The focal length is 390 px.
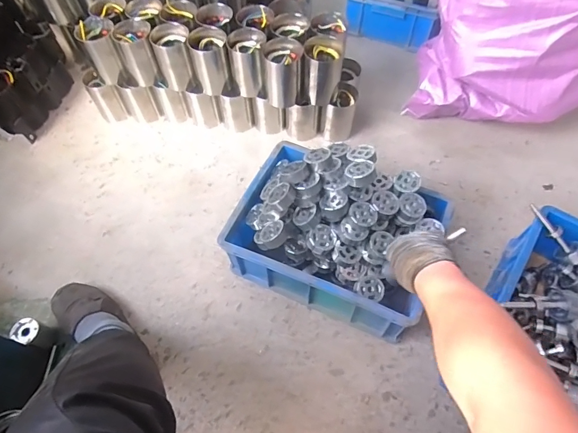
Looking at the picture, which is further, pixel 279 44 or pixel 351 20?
pixel 351 20

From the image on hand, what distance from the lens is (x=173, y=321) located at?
0.824m

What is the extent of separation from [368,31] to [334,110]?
1.426 ft

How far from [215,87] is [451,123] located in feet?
2.103

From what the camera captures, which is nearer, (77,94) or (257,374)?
(257,374)

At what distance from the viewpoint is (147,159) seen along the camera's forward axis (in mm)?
1041

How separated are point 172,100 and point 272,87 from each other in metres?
0.298

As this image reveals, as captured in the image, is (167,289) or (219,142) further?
(219,142)

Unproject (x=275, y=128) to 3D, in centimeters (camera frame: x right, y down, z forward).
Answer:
(-3.8, -24.3, 108.1)

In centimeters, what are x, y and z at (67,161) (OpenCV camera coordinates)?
(-58.8, -14.6, 102.2)

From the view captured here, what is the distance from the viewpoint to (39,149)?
1029 millimetres

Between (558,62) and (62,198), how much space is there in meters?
1.190

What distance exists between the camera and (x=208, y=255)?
898 millimetres

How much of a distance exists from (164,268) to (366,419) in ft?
1.719

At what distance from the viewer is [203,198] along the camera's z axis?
97.6 centimetres

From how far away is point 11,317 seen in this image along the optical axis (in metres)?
0.825

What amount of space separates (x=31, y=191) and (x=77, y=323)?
43.5cm

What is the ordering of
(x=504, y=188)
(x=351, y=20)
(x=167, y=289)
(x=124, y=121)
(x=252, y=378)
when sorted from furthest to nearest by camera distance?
(x=351, y=20), (x=124, y=121), (x=504, y=188), (x=167, y=289), (x=252, y=378)

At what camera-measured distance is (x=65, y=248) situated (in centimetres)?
90.7

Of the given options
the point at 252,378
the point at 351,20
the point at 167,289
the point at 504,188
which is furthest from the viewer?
the point at 351,20

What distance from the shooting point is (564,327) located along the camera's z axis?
26.68 inches

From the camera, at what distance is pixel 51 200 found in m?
0.966

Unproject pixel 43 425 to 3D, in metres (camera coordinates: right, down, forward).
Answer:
(-0.200, 0.171, 0.313)
